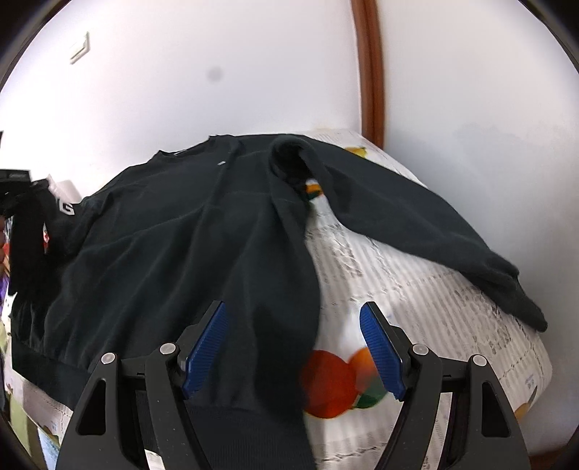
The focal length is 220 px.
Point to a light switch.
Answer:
(80,47)

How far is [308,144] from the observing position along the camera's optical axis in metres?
0.254

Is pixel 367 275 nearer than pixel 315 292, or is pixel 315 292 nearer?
pixel 315 292

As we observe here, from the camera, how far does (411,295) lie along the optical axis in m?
0.178

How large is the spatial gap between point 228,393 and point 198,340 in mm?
84

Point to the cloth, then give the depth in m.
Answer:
[416,226], 0.222 m

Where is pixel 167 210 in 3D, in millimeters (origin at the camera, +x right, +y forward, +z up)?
(-205, 324, 59)

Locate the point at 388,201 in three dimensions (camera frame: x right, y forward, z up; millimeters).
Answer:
(119, 254, 56)

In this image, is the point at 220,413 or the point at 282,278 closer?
the point at 220,413

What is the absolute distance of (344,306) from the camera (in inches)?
7.19

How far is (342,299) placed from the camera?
0.614 ft

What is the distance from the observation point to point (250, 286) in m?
0.187

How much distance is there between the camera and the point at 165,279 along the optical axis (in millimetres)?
203

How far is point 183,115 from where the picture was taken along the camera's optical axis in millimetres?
537

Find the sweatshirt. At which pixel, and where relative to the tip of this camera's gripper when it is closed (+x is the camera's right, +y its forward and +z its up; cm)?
(163,253), offset (-14.9, 9.8, 2.9)

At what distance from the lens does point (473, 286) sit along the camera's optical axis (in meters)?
0.170

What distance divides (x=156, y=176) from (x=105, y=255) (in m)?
0.285

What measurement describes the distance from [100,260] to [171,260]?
0.155 m

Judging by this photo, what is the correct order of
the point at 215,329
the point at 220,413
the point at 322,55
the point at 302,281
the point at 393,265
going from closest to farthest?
the point at 215,329 < the point at 220,413 < the point at 302,281 < the point at 393,265 < the point at 322,55

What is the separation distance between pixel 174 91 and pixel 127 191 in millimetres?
341
